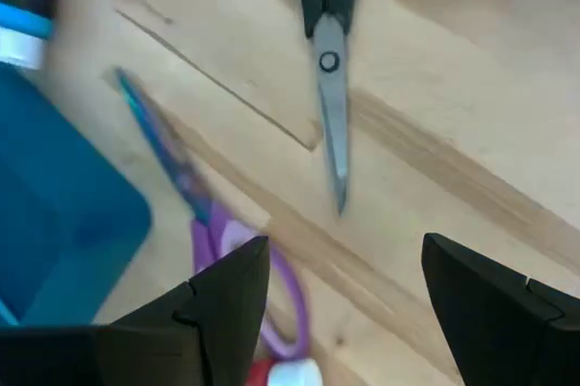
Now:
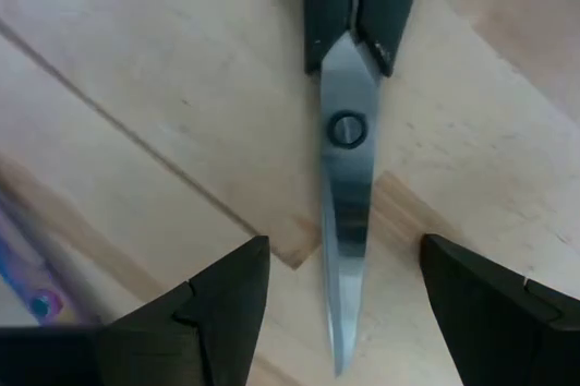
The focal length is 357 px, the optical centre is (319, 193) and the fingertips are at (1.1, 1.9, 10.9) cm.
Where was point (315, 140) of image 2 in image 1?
[315, 75]
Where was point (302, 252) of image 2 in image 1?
[315, 141]
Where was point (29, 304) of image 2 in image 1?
[172, 176]
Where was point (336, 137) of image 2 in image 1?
[323, 69]
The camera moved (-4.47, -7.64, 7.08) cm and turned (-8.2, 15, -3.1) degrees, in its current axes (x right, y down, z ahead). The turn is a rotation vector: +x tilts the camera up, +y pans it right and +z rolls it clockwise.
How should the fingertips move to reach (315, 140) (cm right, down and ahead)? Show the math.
Same point in image 1: (315, 75)
Lens distortion: small
Without the rotation = (315, 75) rotated by (8.2, -15, 3.1) degrees = (224, 6)
Disparity in y = 6 - 140 = -134 px
Pixels from centre = 6 - 193 = -187 px
Depth = (focal length × move down - pixels from centre × move ahead) / disparity = (357 × (-7.64) - (-187) × 7.08) / (-134) = (-2727.48 - (-1323.96)) / (-134) = -1403.52 / (-134) = 10.5 cm
Right of the camera = (x - centre x) × depth / focal length = (315 - 319) × 10.5 / 357 = -0.1 cm
Down from the camera = (y - centre y) × depth / focal length = (140 - 193) × 10.5 / 357 = -1.6 cm
From the fingertips = (right, down, depth) - fingertips = (-0.1, -1.6, 10.5) - (1.1, 1.9, 10.9) = (-1.2, -3.5, -0.4) cm
Would the fingertips close on that exact spot? no
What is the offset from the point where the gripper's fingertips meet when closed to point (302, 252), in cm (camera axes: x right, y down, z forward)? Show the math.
Same point in image 1: (315, 141)
Lens distortion: small
Without the rotation = (315, 141) rotated by (8.2, -15, 3.1) degrees = (222, 81)
Disparity in y = 81 - 252 = -171 px
Pixels from centre = 81 - 193 = -112 px
Depth = (focal length × move down - pixels from centre × move ahead) / disparity = (357 × (-7.64) - (-112) × 7.08) / (-171) = (-2727.48 - (-792.96)) / (-171) = -1934.52 / (-171) = 11.3 cm
Right of the camera = (x - centre x) × depth / focal length = (302 - 319) × 11.3 / 357 = -0.5 cm
Down from the camera = (y - centre y) × depth / focal length = (252 - 193) × 11.3 / 357 = 1.9 cm
From the fingertips = (right, down, depth) - fingertips = (-0.5, 1.9, 11.3) - (1.1, 1.9, 10.9) = (-1.6, 0.0, 0.4) cm
Would the fingertips close on that exact spot? yes
